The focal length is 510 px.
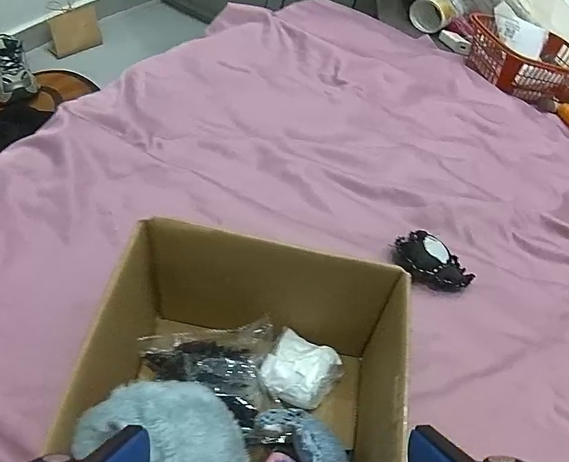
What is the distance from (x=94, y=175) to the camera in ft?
1.30

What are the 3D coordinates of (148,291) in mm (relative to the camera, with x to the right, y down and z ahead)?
(-84, 36, 304)

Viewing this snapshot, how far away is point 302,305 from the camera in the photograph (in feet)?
1.00

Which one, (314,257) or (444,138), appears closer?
(314,257)

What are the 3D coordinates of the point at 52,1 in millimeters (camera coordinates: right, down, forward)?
(-659, -692, 1268)

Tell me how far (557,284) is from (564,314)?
3.4 cm

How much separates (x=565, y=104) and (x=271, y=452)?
0.67m

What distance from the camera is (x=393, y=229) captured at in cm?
42.6

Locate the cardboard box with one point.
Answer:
(381, 404)

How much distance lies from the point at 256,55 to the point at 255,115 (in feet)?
0.33

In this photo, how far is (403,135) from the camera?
51.1cm

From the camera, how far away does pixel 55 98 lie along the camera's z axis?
3.805ft

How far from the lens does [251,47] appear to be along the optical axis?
0.55 meters

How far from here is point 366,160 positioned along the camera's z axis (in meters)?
0.47

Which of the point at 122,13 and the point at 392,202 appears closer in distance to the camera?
the point at 392,202

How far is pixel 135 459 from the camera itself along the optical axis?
11.5 centimetres

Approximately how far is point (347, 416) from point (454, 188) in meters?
0.27

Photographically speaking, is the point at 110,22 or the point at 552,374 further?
the point at 110,22
